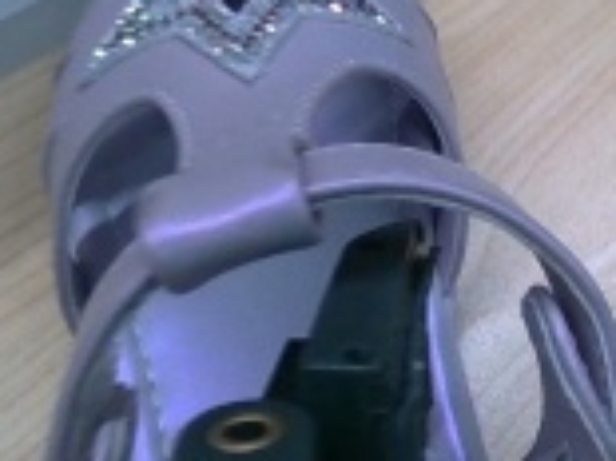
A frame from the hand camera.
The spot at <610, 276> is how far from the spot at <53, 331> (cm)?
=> About 10.1 centimetres, straight-line.
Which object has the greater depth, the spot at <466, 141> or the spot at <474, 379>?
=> Probably the spot at <466, 141>.
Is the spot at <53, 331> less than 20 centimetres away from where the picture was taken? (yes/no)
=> Yes
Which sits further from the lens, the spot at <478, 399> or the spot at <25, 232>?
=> The spot at <25, 232> is the more distant one.
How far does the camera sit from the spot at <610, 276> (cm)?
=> The depth is 15.6 centimetres.
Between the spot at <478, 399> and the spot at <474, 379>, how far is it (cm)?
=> roughly 0.4 centimetres
